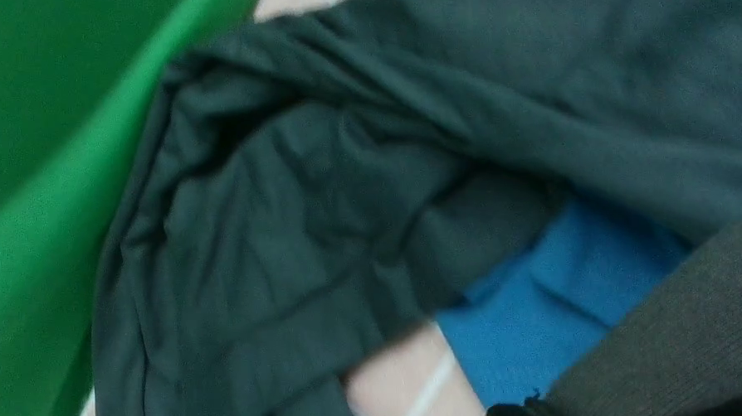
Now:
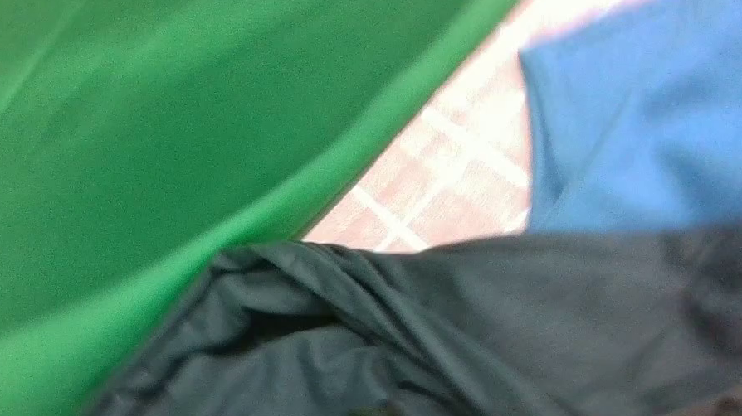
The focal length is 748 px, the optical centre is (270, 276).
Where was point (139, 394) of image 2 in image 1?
[144, 240]
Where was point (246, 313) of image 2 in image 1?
[212, 122]
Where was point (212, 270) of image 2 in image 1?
[166, 88]
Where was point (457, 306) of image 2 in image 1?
[413, 32]
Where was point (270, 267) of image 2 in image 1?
[219, 63]
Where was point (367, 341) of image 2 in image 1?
[334, 106]
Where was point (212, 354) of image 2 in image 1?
[195, 176]
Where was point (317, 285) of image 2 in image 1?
[270, 64]
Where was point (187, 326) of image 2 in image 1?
[163, 155]
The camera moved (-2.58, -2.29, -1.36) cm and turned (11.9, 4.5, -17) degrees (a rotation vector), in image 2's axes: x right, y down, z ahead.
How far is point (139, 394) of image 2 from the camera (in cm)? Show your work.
In image 1: (144, 240)
Lens distortion: small
With the camera's turn undone = (144, 240) rotated by (-11.9, -4.5, 17) degrees = (76, 350)
Disparity in x = 76 - 139 = -63 px
Pixels from centre = 76 - 270 = -194 px
Depth = (focal length * move right - pixels from centre * move ahead) / disparity = (748 * (-2.58) - (-194) * (-1.36)) / (-63) = (-1929.84 - 263.84) / (-63) = -2193.68 / (-63) = 34.8 cm
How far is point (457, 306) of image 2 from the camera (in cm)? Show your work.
In image 1: (413, 32)
Lens distortion: small
With the camera's turn undone = (413, 32) rotated by (-11.9, -4.5, 17) degrees = (388, 236)
Disparity in y = 236 - 306 = -70 px
Pixels from centre = 236 - 276 = -40 px
Depth = (focal length * move down - pixels from centre * move ahead) / disparity = (748 * (-2.29) - (-40) * (-1.36)) / (-70) = (-1712.92 - 54.4) / (-70) = -1767.32 / (-70) = 25.2 cm
